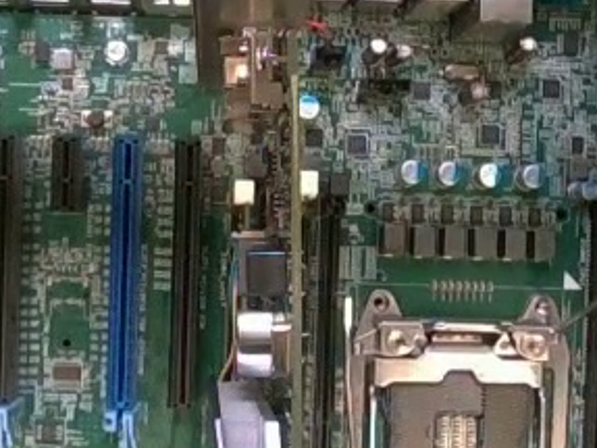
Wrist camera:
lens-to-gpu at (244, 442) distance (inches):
6
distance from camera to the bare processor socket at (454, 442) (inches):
11
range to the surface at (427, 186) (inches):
11
